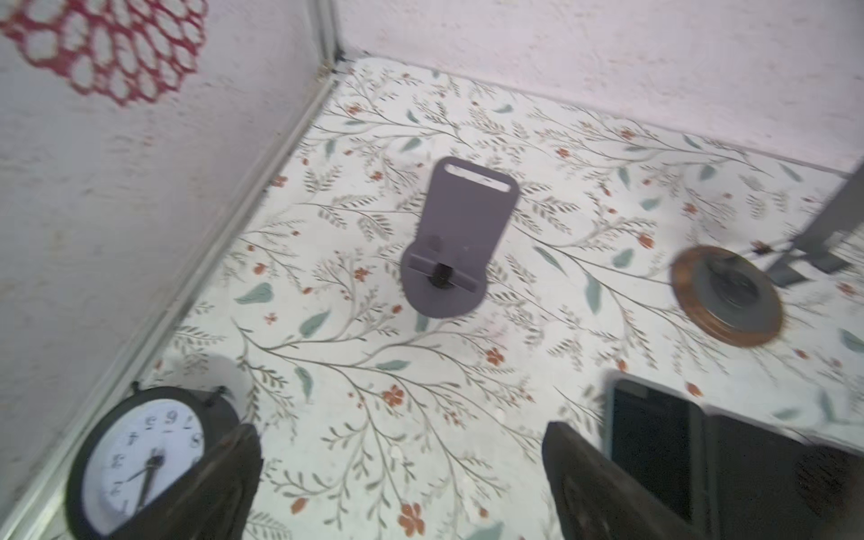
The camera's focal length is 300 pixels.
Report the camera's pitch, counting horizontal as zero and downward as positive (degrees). 63
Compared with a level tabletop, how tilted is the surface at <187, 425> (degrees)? 15
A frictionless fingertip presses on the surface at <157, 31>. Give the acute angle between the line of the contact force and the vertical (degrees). 88
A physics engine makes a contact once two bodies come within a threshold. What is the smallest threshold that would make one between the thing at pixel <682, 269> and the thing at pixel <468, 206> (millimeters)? 178
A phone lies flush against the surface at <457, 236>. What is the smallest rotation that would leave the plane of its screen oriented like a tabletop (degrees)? 55
